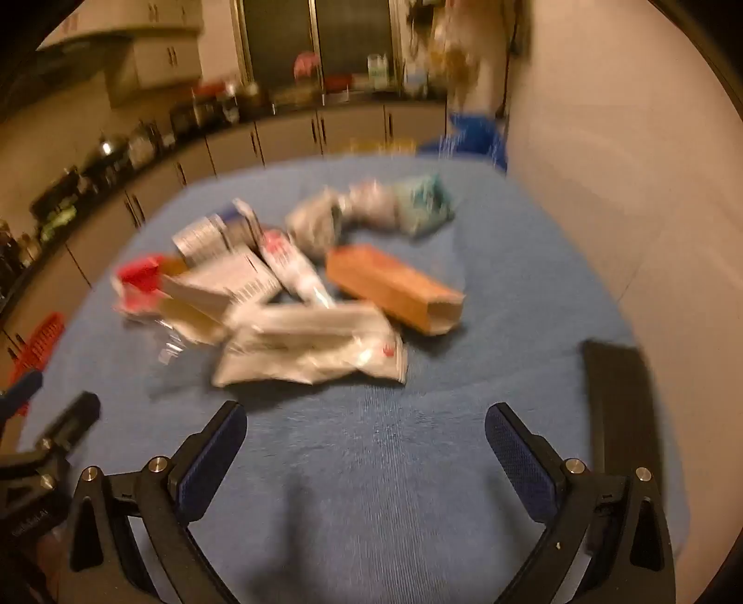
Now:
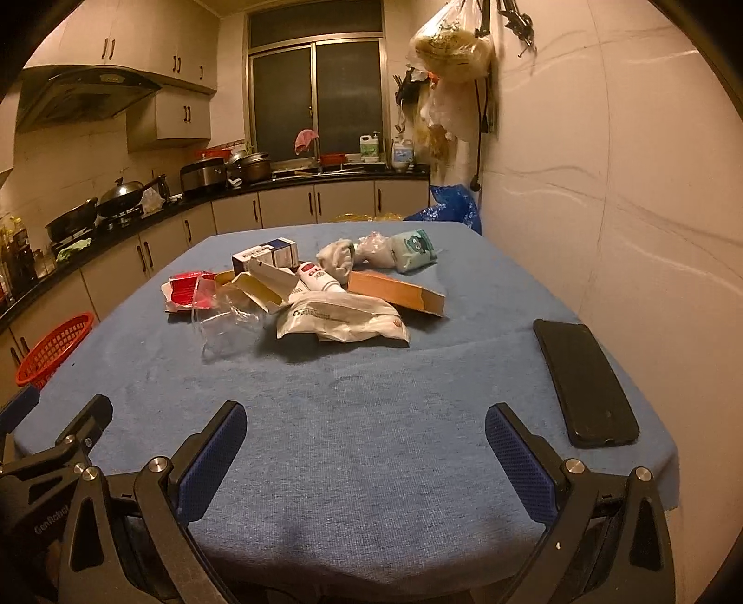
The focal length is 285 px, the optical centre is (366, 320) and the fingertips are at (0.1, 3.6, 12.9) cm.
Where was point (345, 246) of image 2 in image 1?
[324, 213]
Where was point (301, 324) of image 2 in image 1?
[242, 369]
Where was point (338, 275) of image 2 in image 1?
[316, 254]
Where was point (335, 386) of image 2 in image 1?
[293, 463]
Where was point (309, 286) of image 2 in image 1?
[277, 275]
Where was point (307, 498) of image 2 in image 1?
out of view
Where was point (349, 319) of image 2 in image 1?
[318, 343]
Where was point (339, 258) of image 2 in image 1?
[317, 230]
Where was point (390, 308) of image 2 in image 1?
[379, 320]
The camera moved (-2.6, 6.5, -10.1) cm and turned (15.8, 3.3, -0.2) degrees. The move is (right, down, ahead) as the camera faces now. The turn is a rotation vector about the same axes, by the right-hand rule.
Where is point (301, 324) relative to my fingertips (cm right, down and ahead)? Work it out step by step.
In image 1: (242, 369)
Lens distortion: small
Without the rotation = (242, 369) rotated by (-15.8, -3.3, 0.2) degrees = (209, 459)
Disparity in y = 459 − 324 = 135 px
Pixels from centre = 459 − 320 = 139 px
Depth = (focal length × move down − pixels from centre × move ahead) / disparity = (285 × 6.5 − 139 × (-10.1)) / 135 = (1852.5 − (-1403.9)) / 135 = 3256.4 / 135 = 24.1 cm
Right of the camera = (x − centre x) × depth / focal length = (301 − 366) × 24.1 / 285 = -5.5 cm
Down from the camera = (y − centre y) × depth / focal length = (324 − 320) × 24.1 / 285 = 0.3 cm
Offset = (right, down, depth) − fingertips = (-5.5, 0.3, 24.1) − (0.1, 3.6, 12.9) = (-5.6, -3.3, 11.2) cm
Would closing now pinch that exact spot? no
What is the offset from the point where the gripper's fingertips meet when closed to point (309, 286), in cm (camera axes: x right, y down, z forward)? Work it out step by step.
In image 1: (277, 275)
Lens distortion: small
Without the rotation = (277, 275) rotated by (-15.8, -3.3, 0.2) degrees = (259, 354)
Disparity in y = 354 − 286 = 68 px
Pixels from centre = 354 − 320 = 34 px
Depth = (focal length × move down − pixels from centre × move ahead) / disparity = (285 × 6.5 − 34 × (-10.1)) / 68 = (1852.5 − (-343.4)) / 68 = 2195.9 / 68 = 32.3 cm
Right of the camera = (x − centre x) × depth / focal length = (309 − 366) × 32.3 / 285 = -6.5 cm
Down from the camera = (y − centre y) × depth / focal length = (286 − 320) × 32.3 / 285 = -3.9 cm
Offset = (right, down, depth) − fingertips = (-6.5, -3.9, 32.3) − (0.1, 3.6, 12.9) = (-6.6, -7.5, 19.4) cm
Would closing now pinch that exact spot? no
